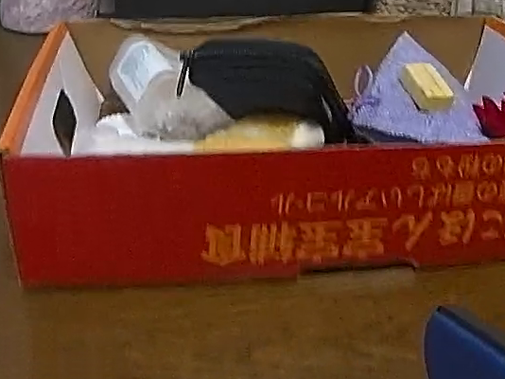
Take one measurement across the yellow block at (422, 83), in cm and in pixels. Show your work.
Physical size ≈ 3.8 cm
Edges: (403, 65), (449, 108)
Apparent size = √((449 - 403)² + (108 - 65)²) = 63 px
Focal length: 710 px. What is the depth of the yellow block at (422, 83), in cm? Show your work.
Depth = focal length · physical size / apparent size = 710 · 3.8 / 63 = 42.8 cm
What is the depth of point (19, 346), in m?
0.299
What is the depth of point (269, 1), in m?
0.730
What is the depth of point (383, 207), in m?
0.322
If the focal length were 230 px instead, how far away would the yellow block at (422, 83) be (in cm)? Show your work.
Depth = focal length · physical size / apparent size = 230 · 3.8 / 63 = 13.9 cm
